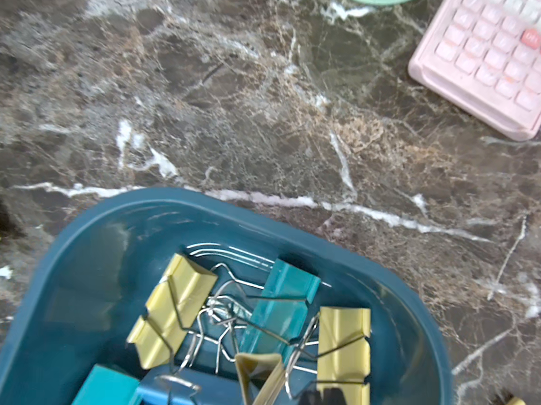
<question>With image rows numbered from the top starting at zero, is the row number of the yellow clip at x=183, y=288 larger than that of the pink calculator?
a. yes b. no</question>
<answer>a</answer>
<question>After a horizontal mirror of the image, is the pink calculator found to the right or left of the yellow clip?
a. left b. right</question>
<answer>a</answer>
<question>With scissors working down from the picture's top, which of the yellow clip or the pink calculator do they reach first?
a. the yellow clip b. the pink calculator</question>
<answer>b</answer>
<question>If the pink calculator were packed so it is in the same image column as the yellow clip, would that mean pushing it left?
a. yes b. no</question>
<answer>a</answer>
